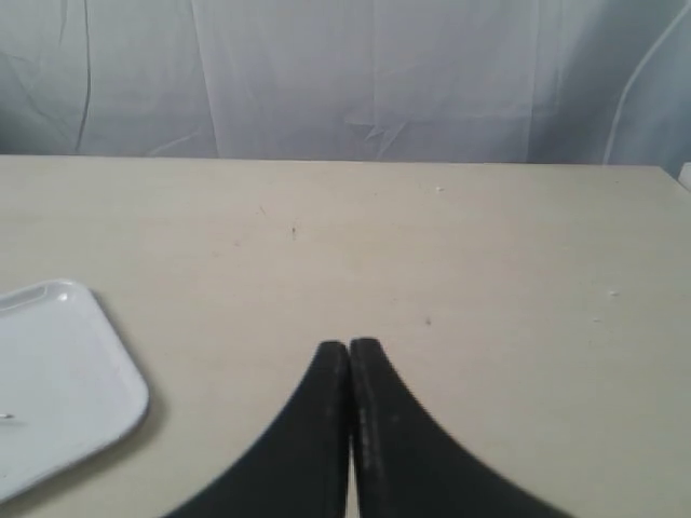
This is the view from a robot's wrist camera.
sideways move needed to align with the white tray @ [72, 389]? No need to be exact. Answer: Left by 7 inches.
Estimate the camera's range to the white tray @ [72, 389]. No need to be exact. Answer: Roughly 14 inches.
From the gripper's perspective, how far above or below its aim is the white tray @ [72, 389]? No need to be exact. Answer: Down by 6 inches.
